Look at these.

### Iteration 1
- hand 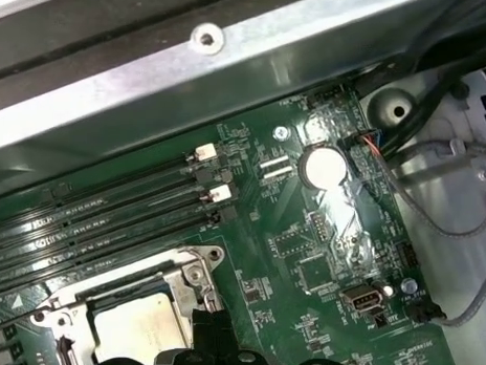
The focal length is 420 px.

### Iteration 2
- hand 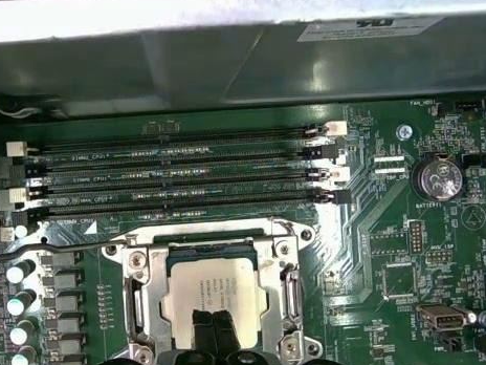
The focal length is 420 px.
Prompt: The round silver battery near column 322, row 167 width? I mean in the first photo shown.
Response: 2.4 cm.

